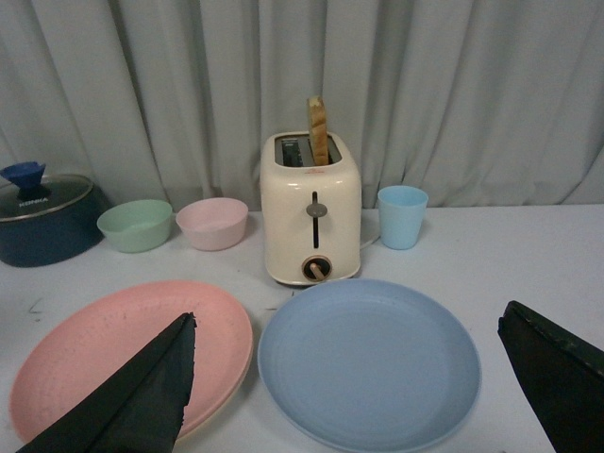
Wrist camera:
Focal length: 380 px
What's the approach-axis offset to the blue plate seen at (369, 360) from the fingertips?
20.4 centimeters
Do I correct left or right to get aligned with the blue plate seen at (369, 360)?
Right
